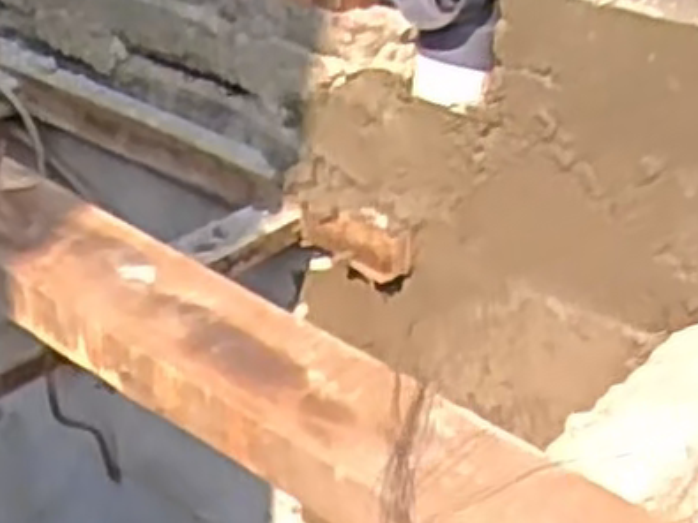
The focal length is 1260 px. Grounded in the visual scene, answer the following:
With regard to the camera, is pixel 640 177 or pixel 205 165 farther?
pixel 205 165

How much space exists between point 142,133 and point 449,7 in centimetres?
50.8

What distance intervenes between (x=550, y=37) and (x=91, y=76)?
697 millimetres

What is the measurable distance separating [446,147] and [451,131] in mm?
19

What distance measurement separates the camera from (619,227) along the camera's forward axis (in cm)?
129.0

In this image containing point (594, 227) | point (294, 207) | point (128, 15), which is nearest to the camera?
point (594, 227)

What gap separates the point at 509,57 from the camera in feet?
4.270

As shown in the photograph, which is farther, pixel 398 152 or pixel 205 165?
pixel 205 165

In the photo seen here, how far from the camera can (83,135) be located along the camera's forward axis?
5.589ft

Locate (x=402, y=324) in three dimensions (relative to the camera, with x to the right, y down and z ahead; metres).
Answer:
(0.063, 0.074, 1.492)

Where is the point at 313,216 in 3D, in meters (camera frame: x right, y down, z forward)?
(-0.041, -0.052, 1.463)

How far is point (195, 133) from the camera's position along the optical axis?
1.607 meters

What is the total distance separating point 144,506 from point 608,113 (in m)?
1.046

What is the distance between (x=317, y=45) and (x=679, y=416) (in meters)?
0.661

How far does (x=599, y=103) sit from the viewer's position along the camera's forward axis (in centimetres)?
124.7

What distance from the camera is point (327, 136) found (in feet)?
4.879

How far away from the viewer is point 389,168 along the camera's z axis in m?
1.429

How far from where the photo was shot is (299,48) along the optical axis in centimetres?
148.0

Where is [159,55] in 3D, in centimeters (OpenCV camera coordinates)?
(-24.3, -26.4, 161.8)

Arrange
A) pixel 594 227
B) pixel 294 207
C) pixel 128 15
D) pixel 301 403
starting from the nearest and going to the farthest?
pixel 301 403 → pixel 594 227 → pixel 294 207 → pixel 128 15

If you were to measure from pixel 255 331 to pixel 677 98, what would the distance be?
19.75 inches

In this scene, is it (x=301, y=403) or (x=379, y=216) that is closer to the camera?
(x=301, y=403)

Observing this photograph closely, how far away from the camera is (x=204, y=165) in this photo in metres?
1.582
